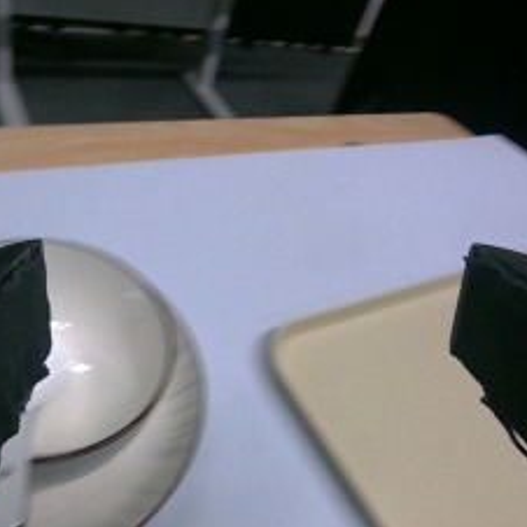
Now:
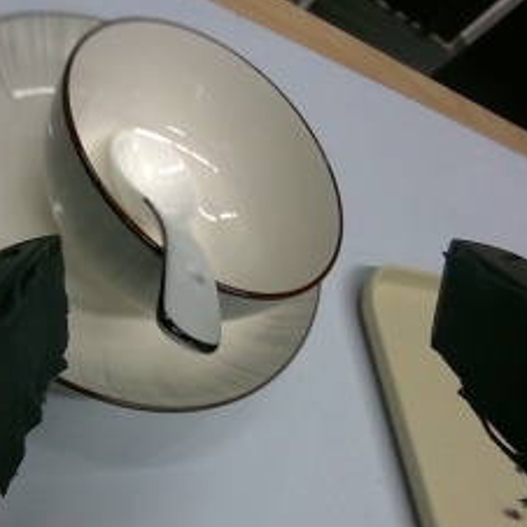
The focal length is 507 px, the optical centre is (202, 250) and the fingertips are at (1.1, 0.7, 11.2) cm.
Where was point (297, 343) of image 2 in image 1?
[187, 448]
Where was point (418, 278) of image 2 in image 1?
[324, 317]
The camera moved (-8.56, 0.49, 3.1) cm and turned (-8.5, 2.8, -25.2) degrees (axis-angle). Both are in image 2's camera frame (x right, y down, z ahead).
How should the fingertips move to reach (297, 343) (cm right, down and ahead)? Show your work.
Match in image 1: (187, 448)
Lens distortion: small
Without the rotation = (187, 448) rotated by (8.5, -2.8, 25.2) degrees = (100, 340)
Disparity in x = 100 − 297 = -197 px
Pixels from centre = 100 − 202 = -102 px
Depth = (focal length × move right − pixels from centre × move ahead) ÷ disparity = (507 × (-8.56) − (-102) × 3.1) ÷ (-197) = (-4339.92 − (-316.2)) ÷ (-197) = -4023.72 ÷ (-197) = 20.4 cm
Right of the camera = (x − centre x) × depth ÷ focal length = (297 − 202) × 20.4 ÷ 507 = 3.8 cm
Down from the camera = (y − centre y) × depth ÷ focal length = (343 − 250) × 20.4 ÷ 507 = 3.7 cm
Offset = (right, down, depth) − fingertips = (3.8, 3.7, 20.4) − (1.1, 0.7, 11.2) = (2.7, 3.0, 9.2) cm
If I closed now, would that point be between the fingertips? no
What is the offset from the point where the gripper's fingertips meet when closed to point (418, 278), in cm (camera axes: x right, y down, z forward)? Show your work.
Match in image 1: (324, 317)
Lens distortion: small
Without the rotation = (324, 317) rotated by (8.5, -2.8, 25.2) degrees = (274, 283)
Disparity in x = 274 − 418 = -144 px
Pixels from centre = 274 − 202 = 72 px
Depth = (focal length × move right − pixels from centre × move ahead) ÷ disparity = (507 × (-8.56) − 72 × 3.1) ÷ (-144) = (-4339.92 − 223.2) ÷ (-144) = -4563.12 ÷ (-144) = 31.7 cm
Right of the camera = (x − centre x) × depth ÷ focal length = (418 − 202) × 31.7 ÷ 507 = 13.5 cm
Down from the camera = (y − centre y) × depth ÷ focal length = (278 − 250) × 31.7 ÷ 507 = 1.8 cm
Offset = (right, down, depth) − fingertips = (13.5, 1.8, 31.7) − (1.1, 0.7, 11.2) = (12.4, 1.1, 20.5) cm
If I closed now, would that point be between the fingertips? no
